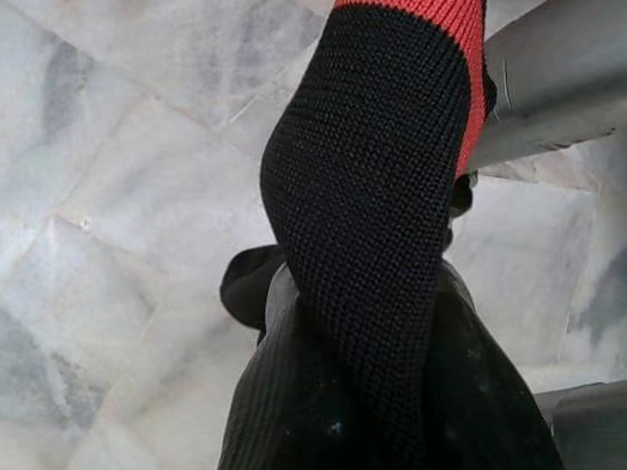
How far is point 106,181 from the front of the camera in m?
0.83

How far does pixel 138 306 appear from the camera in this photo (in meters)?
0.80

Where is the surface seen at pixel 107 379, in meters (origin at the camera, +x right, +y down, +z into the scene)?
(-0.327, 0.230, 0.777)

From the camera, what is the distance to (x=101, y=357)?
2.567ft

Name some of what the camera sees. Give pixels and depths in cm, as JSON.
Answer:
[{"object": "cloth", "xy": [384, 258], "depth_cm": 5.9}]

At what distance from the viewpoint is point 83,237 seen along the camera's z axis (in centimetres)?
81.5

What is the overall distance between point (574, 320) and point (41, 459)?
0.92 meters

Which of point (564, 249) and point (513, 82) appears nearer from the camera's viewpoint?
point (513, 82)

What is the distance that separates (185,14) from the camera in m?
0.90

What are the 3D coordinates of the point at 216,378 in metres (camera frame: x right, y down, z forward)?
(-0.156, 0.230, 0.782)

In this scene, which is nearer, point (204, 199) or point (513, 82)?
point (513, 82)

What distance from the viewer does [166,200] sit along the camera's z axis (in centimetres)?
83.1

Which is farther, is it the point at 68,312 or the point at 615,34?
the point at 68,312

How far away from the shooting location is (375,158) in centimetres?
6.1

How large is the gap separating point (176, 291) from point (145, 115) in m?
0.31

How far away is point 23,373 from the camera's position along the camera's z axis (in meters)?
0.78

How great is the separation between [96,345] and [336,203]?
824 mm

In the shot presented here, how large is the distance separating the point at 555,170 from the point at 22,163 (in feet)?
3.14
